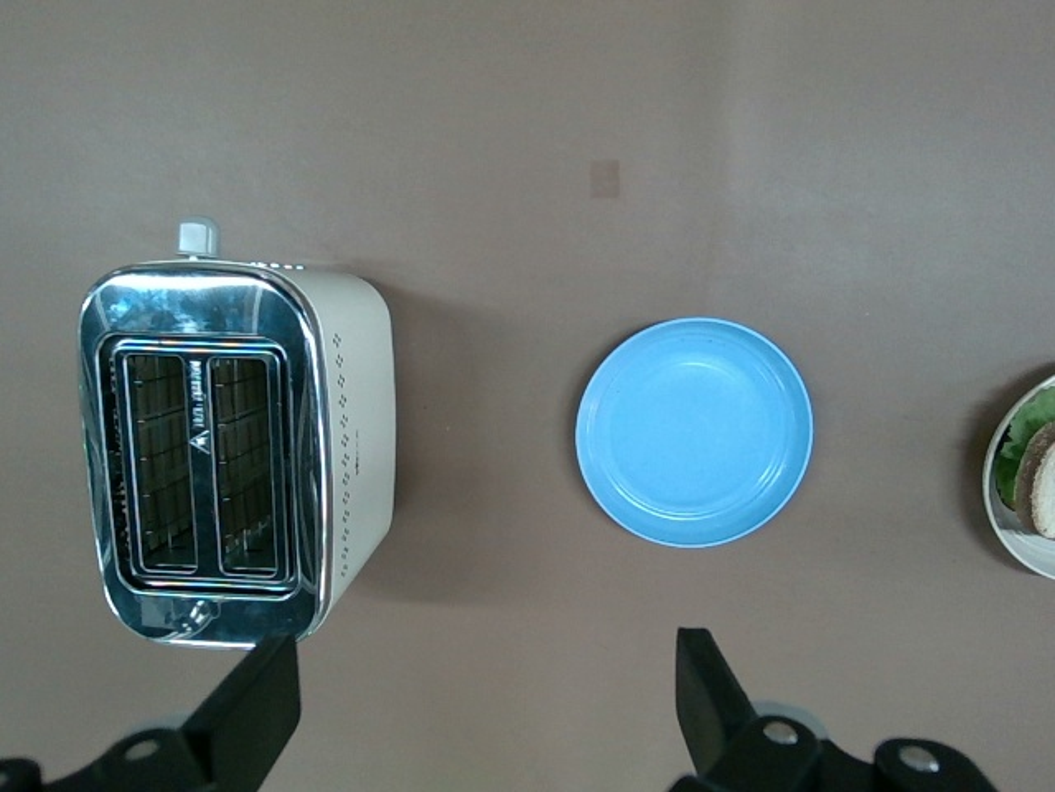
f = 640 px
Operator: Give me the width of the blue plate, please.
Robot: That'd be about 19.8 centimeters.
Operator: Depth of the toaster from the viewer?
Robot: Approximately 40.4 centimeters.
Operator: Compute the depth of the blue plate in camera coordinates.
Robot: The depth is 55.3 centimeters.
